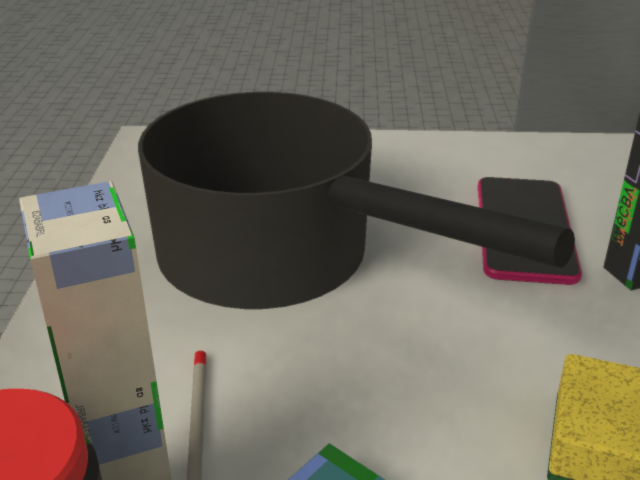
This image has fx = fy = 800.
distance camera the pot at [296, 223]
[centimetres] Number only. Answer: 53.4
I'd like the distance from the camera to the spot at pixel [360, 55]. [centimetres] Number only. Answer: 358.0
how much further is the spot at pixel [625, 127] than the spot at pixel [195, 142] from the cam
[centimetres] Number only. Answer: 201.8
Depth estimate for the spot at pixel [183, 127], please. [centimetres] Number only. Answer: 63.9
Tell me the distance from the camera to the spot at pixel [410, 121]. [centimetres] Number only. Answer: 299.7
For this image, determine the depth of the spot at pixel [280, 113]. [centimetres] Number only. Answer: 66.2
Guess how far the spot at pixel [499, 139] is from the lens. [centimetres] Number only. Answer: 79.6
